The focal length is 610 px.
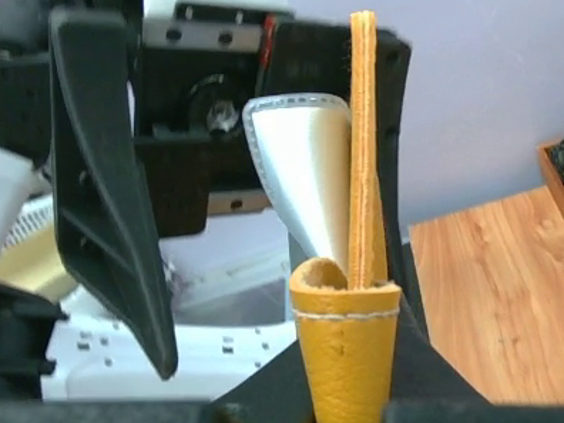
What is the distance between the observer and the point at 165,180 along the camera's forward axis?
0.26m

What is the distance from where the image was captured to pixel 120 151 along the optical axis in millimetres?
219

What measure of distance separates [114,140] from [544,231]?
1.944ft

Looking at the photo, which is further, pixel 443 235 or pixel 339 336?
pixel 443 235

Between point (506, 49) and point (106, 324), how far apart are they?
1.622 ft

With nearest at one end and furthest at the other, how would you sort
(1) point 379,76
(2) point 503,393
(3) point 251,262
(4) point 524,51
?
(1) point 379,76 → (2) point 503,393 → (4) point 524,51 → (3) point 251,262

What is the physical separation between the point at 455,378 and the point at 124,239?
0.15 meters

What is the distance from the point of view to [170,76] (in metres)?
0.25

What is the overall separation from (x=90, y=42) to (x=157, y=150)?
0.177 ft

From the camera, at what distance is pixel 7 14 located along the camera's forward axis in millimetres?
331

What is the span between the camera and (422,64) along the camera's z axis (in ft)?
2.21

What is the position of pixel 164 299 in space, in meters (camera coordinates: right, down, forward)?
(-0.038, 0.030, 0.215)

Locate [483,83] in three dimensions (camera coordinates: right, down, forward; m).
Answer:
(0.235, -0.150, 0.686)

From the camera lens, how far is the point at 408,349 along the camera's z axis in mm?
97

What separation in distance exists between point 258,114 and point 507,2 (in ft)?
1.97

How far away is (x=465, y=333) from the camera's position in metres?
0.63

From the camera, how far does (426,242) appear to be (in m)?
0.75

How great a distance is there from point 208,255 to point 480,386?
0.42m

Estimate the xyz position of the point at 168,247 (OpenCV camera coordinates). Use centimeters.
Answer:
(-14.5, 4.8, 85.7)

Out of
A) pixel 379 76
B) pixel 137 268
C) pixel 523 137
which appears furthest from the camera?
pixel 523 137

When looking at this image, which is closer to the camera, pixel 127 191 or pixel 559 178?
pixel 127 191

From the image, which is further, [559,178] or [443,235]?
[443,235]

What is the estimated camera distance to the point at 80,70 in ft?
0.70
